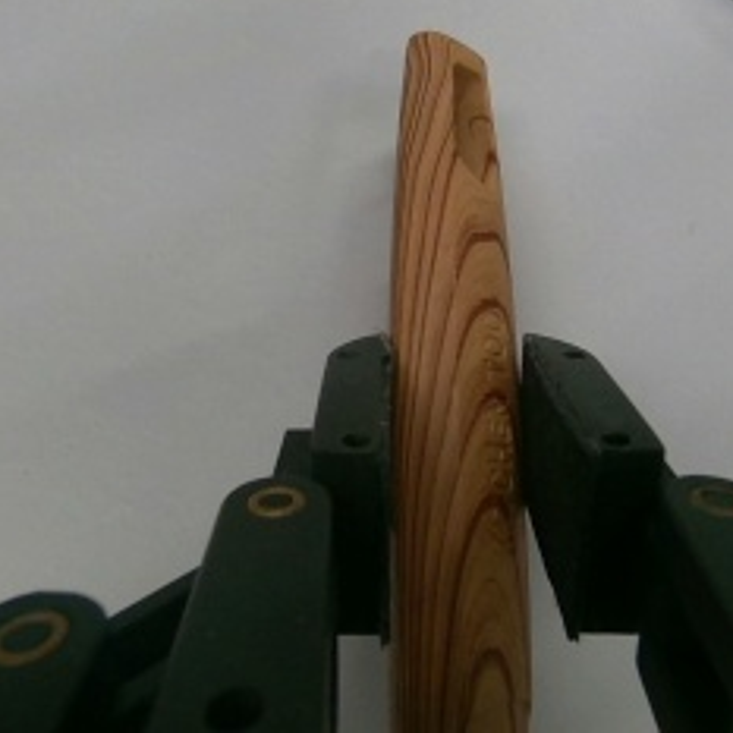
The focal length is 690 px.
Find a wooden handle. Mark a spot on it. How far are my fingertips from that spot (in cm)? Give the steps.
Where the fingertips would meet: at (442, 401), depth ≈ 11.4 cm
Wooden handle: at (457, 294), depth ≈ 9.5 cm
Ahead = object depth - fingertip depth = 9.5 - 11.4 = -1.9 cm
Right of the fingertips ≈ 0.1 cm
Down from the fingertips ≈ -1.6 cm
Total distance = sqrt(ahead^2 + right^2 + down^2) = sqrt((-1.9)^2 + 0.1^2 + (-1.6)^2) = 2.5 cm
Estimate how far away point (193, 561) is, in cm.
11.8
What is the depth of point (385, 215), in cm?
13.5
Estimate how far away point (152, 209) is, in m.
0.13
